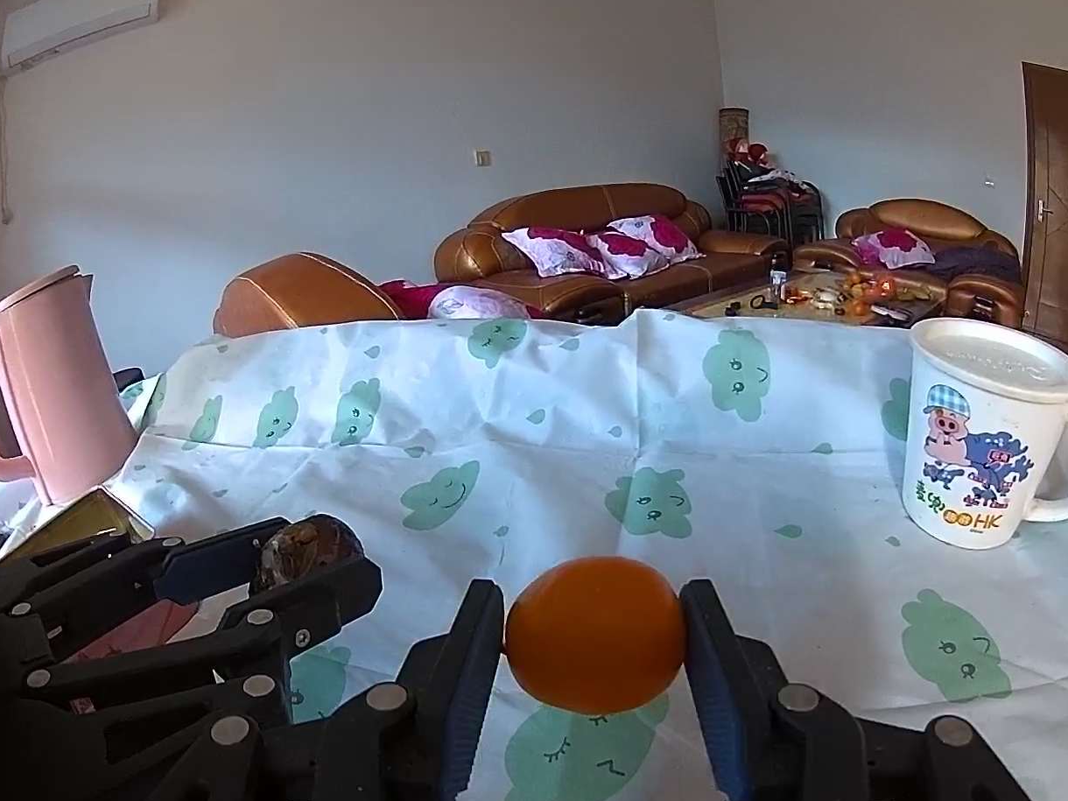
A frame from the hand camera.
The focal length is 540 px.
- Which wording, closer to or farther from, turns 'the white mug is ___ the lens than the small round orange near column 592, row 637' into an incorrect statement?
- Closer to
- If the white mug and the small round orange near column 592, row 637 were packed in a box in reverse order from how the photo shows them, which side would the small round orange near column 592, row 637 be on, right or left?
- Right
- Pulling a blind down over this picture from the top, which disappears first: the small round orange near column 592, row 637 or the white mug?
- The white mug
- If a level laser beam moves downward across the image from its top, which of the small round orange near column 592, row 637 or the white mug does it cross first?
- The white mug
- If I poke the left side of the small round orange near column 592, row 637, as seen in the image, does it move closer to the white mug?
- Yes
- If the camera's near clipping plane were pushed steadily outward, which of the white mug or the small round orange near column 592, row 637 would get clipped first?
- The small round orange
